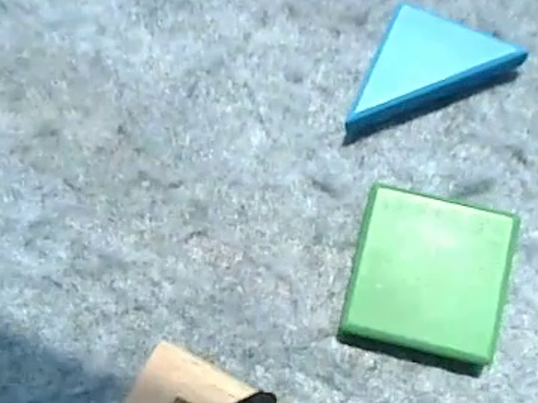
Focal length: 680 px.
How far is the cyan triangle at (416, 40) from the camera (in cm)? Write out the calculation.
Real size ≈ 2.4 cm
Opposite edges: (402, 5), (440, 99)
Apparent size = √((440 − 402)² + (99 − 5)²) = 101 px
Depth = focal length × real size / apparent size = 680 × 2.4 / 101 = 16.2 cm
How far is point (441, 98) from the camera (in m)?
0.17
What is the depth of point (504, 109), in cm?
16.8
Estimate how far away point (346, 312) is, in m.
0.15
